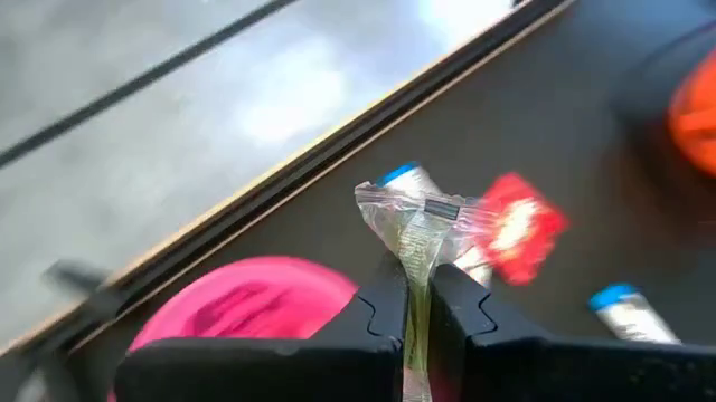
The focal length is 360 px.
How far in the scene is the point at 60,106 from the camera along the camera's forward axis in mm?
1500

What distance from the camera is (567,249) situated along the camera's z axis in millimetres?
342

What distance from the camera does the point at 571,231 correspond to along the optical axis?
13.73 inches

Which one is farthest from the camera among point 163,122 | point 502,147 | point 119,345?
point 163,122

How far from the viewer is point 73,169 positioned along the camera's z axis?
137.2 centimetres

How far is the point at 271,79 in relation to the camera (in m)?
1.525

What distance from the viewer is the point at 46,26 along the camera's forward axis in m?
1.690

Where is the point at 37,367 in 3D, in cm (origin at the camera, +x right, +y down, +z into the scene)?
(-27.5, 13.9, 30.5)

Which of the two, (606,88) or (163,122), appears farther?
(163,122)

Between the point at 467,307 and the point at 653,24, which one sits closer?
the point at 467,307

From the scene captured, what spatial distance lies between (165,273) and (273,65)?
141.2cm

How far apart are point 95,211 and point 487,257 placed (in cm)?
144.9

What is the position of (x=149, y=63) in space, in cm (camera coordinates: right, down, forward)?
(-93.6, -62.7, 158.4)

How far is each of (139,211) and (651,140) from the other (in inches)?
56.75

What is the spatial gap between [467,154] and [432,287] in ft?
1.077

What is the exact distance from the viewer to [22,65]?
1.597m

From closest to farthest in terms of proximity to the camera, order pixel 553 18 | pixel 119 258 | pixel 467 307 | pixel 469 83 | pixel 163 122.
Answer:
pixel 467 307, pixel 469 83, pixel 553 18, pixel 119 258, pixel 163 122

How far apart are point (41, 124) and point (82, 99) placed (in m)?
0.178

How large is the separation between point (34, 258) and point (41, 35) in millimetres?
1124

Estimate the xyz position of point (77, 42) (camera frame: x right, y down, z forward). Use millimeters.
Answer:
(-1302, -744, 1645)

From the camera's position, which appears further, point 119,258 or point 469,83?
point 119,258

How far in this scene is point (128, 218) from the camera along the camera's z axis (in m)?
1.287

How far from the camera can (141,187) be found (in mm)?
1335
